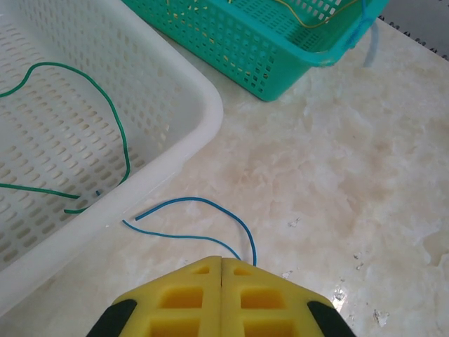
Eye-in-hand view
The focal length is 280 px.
To have my jaws aim straight at the teal basket at (253, 40), which way in my camera view: up or down? -> Shift up.
Sideways distance, fingertips to the white basket at (61, 140)? -> Estimate: 15.5 cm left.
The teal basket at (253, 40) is on the left or the right of the end effector? -> Right, no doubt.
how far do the fingers have to go forward to get to the teal basket at (253, 40) -> Close to 22.0 cm.
How far in front of the end effector tip, along its axis, is the white basket at (61, 140)? -> 18.0 cm or so.
